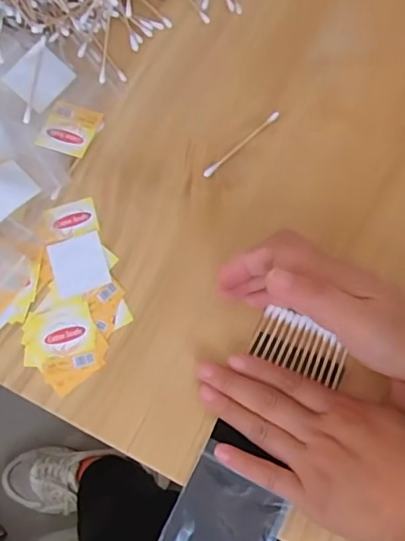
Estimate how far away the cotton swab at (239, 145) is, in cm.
40.2
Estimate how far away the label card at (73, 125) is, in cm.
41.7
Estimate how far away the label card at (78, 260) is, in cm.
39.9
